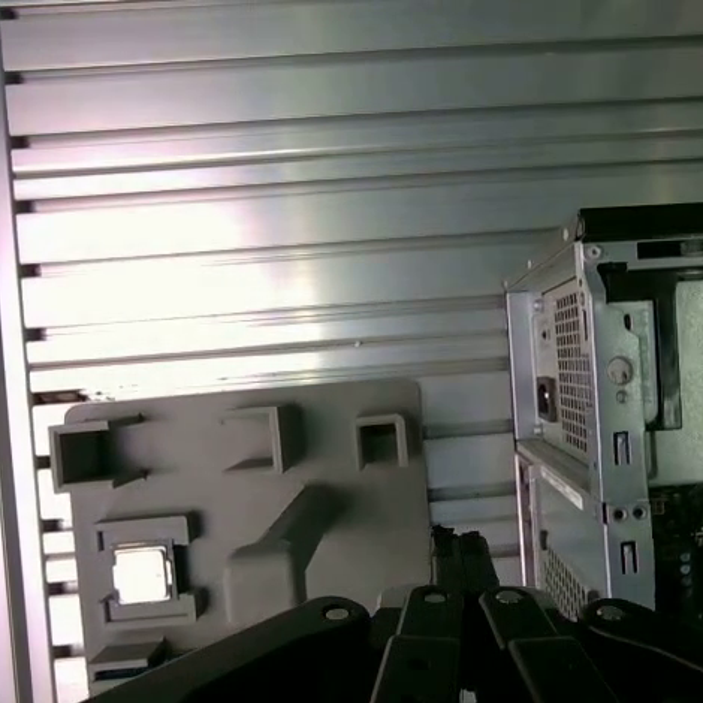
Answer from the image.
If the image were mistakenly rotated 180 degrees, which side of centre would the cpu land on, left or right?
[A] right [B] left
[A]
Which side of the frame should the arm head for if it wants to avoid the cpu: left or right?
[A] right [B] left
[A]
